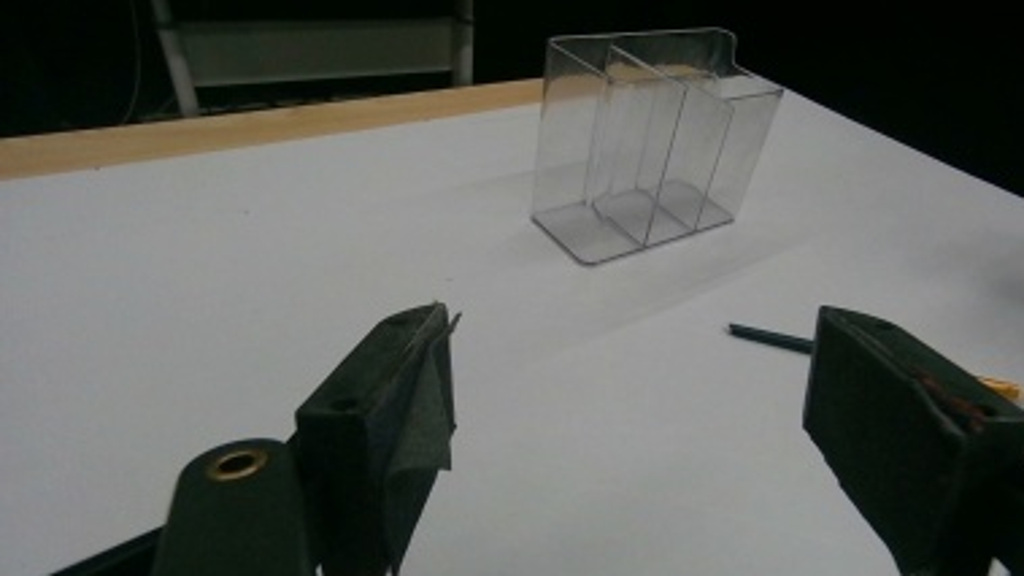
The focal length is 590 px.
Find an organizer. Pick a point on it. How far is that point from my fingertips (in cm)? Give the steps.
Where the fingertips would meet: pixel (626, 353), depth ≈ 11.2 cm
Organizer: pixel (657, 112), depth ≈ 27.6 cm
Ahead = object depth - fingertip depth = 27.6 - 11.2 = 16.4 cm
Right of the fingertips ≈ 3.1 cm
Down from the fingertips ≈ -10.4 cm
Distance = √(ahead² + right² + down²) = √(16.4² + 3.1² + (-10.4)²) = 19.7 cm
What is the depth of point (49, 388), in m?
0.21
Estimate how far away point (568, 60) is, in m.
0.27
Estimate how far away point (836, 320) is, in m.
0.09
